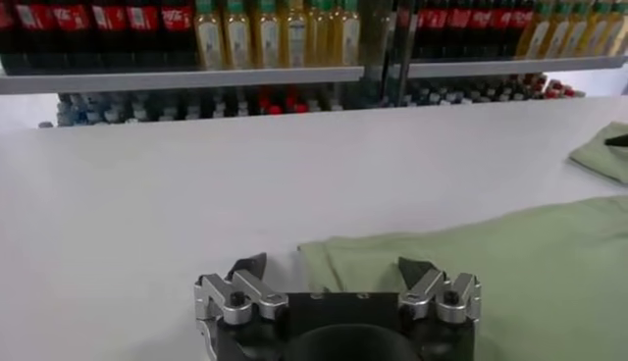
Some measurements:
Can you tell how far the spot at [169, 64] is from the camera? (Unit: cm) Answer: The spot at [169, 64] sits about 78.7 cm away.
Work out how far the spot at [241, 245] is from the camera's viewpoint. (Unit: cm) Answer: I'd estimate 23.9 cm.
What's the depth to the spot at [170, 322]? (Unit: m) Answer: The camera is 0.188 m from the spot at [170, 322].
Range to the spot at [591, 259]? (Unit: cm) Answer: The camera is 24.2 cm from the spot at [591, 259].
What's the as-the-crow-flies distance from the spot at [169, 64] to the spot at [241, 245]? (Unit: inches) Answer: Around 28.0 in.
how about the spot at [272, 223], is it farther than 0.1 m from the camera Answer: yes
